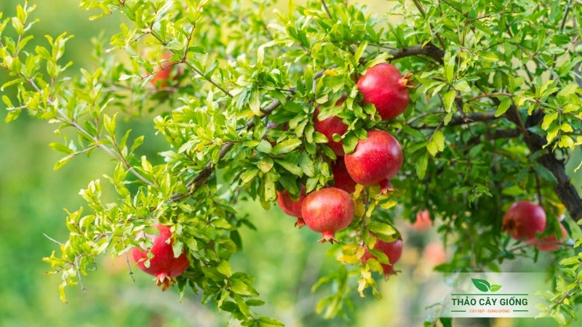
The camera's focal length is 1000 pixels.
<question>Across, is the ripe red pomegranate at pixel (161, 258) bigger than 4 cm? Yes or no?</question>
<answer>Yes</answer>
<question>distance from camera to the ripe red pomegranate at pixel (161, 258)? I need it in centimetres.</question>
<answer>155</answer>
